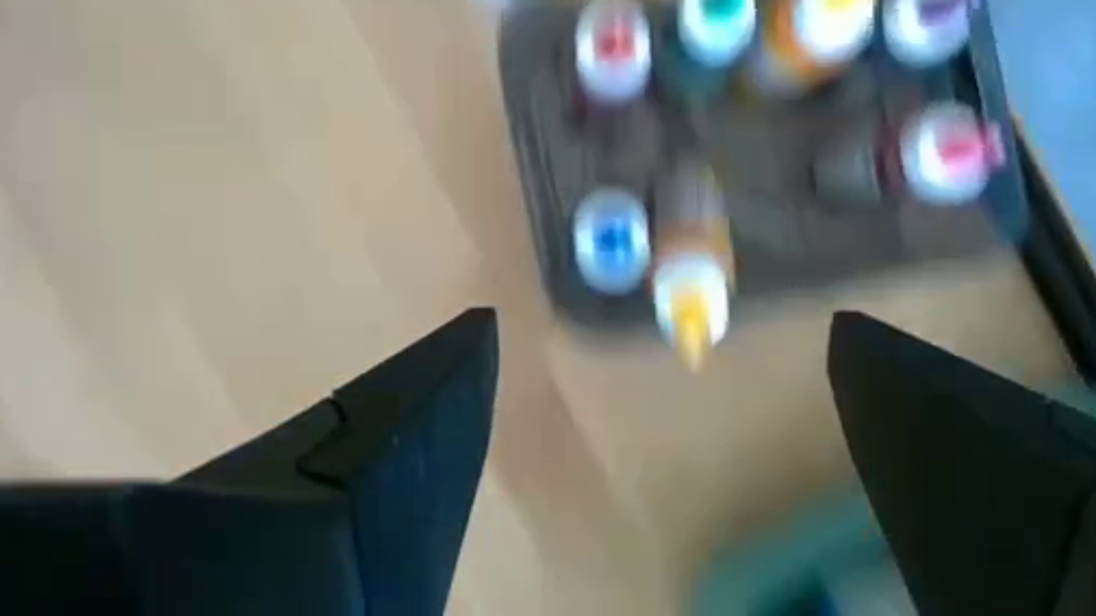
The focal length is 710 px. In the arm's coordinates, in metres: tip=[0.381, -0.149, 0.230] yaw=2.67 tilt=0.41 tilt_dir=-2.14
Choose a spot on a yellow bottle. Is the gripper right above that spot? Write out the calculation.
Yellow bottle: pixel (693, 278)
Spot straight below the gripper: (617, 292)
Gap right in the picture ≈ 0.028 m
Gap up in the picture ≈ 0.005 m
Picture right, in the arm's axes = (cos(yaw), sin(yaw)) = (cos(2.67), sin(2.67)) = (-0.891, 0.454)
Picture up, in the arm's axes = (-sin(yaw), cos(yaw)) = (-0.454, -0.891)
Move = gap right × picture right + gap up × picture up = 0.028 × (-0.891, 0.454) + 0.005 × (-0.454, -0.891) = (-0.027, 0.008) m
New position = tip + move = (0.381, -0.149) + (-0.027, 0.008) = (0.354, -0.141) m
Distance to move = √((-0.027)² + 0.008²) = 0.028 m
Lined up (within 0.02 m)? 0.028 ≥ 0.02, so no
